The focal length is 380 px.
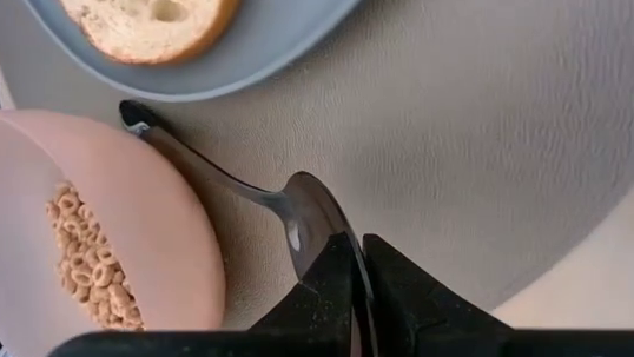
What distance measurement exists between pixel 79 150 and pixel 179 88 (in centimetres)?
4.5

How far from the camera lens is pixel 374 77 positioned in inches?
5.17

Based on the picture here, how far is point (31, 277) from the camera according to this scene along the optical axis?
22.2 centimetres

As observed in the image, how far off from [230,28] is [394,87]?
0.066m

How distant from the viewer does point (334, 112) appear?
0.142 m

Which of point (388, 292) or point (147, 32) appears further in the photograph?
point (147, 32)

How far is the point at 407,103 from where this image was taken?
12.9cm

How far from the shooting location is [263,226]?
171mm

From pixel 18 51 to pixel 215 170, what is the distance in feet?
0.505

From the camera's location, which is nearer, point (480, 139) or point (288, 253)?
point (480, 139)

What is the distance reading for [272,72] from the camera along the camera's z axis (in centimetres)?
14.0

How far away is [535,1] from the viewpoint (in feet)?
0.344

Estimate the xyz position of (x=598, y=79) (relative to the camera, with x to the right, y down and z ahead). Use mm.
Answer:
(77, -27, 103)

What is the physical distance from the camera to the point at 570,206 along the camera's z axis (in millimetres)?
115

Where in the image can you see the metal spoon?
(258, 196)

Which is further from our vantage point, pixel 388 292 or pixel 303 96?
pixel 303 96

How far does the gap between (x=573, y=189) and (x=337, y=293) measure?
0.087 m

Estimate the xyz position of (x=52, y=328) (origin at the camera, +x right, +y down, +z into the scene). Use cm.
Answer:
(-15.2, 8.6, 21.9)
